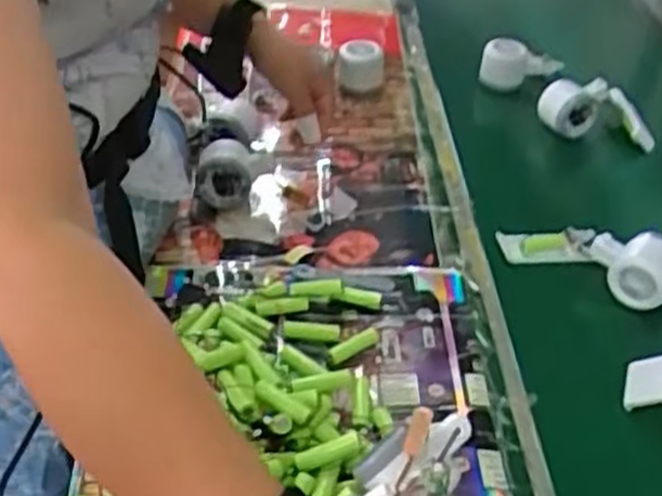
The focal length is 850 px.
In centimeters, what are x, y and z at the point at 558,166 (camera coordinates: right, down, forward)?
(31.5, -11.3, 119.5)

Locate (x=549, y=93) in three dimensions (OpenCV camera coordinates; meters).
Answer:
(0.276, -0.195, 1.088)

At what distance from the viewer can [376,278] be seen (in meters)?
0.82

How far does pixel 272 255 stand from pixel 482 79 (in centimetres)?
49.0

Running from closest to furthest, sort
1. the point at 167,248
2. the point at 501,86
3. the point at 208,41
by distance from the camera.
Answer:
1. the point at 167,248
2. the point at 208,41
3. the point at 501,86

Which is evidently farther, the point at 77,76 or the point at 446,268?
the point at 446,268

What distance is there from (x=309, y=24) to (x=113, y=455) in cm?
92.3

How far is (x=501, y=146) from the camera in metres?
1.18

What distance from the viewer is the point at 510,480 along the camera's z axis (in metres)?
0.65

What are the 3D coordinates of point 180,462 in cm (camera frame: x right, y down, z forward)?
(-6.6, 9.4, 37.1)

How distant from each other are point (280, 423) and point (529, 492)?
19.5cm

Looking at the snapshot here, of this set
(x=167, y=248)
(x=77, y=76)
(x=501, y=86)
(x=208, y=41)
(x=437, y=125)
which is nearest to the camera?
(x=77, y=76)

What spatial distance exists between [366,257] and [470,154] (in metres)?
0.39

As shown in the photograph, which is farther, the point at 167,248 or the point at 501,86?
the point at 501,86

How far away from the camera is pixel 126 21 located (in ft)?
2.04

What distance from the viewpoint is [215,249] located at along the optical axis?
849 millimetres

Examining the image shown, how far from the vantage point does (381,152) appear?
1012 millimetres

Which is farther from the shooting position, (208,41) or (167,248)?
(208,41)

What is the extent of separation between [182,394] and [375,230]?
53.7cm

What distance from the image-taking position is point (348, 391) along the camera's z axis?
2.217 ft

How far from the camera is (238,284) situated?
0.80 metres

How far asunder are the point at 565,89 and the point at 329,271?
45.1 centimetres

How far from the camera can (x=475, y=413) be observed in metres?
0.69
